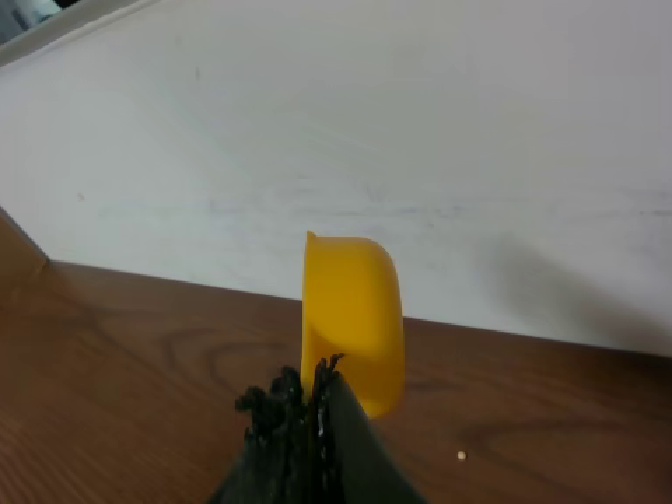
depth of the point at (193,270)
About 63.7 centimeters
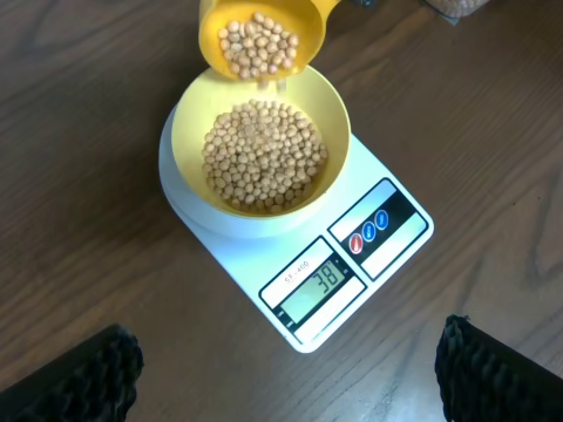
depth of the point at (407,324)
About 30.6 centimeters
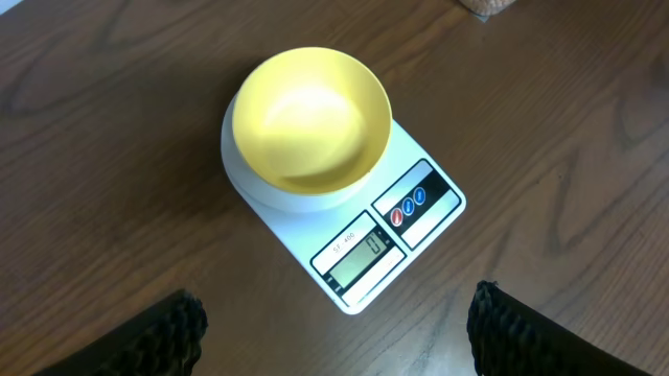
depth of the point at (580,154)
About 34.3 centimeters
